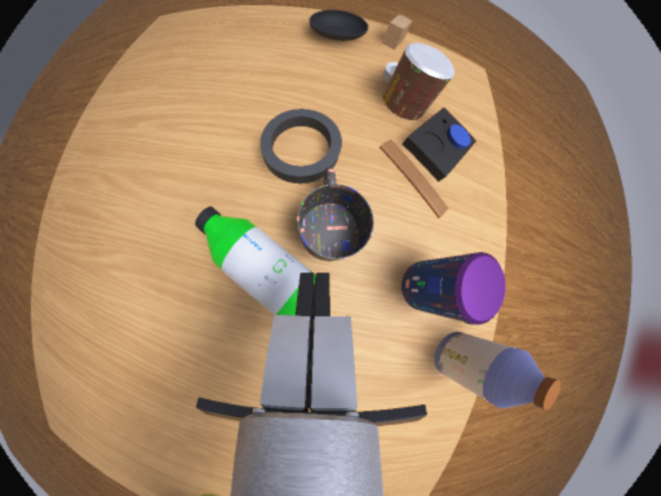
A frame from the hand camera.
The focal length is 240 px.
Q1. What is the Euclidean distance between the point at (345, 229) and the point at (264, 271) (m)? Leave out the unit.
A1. 0.119

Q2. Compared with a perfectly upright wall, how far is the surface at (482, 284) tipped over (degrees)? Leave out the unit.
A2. 90

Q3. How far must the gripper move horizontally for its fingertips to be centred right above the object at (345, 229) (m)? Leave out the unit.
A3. 0.061

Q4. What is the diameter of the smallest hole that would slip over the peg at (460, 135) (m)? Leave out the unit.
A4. 0.039

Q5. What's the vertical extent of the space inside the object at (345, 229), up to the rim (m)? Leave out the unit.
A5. 0.059

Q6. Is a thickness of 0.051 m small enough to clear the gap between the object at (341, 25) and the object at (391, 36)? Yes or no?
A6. no

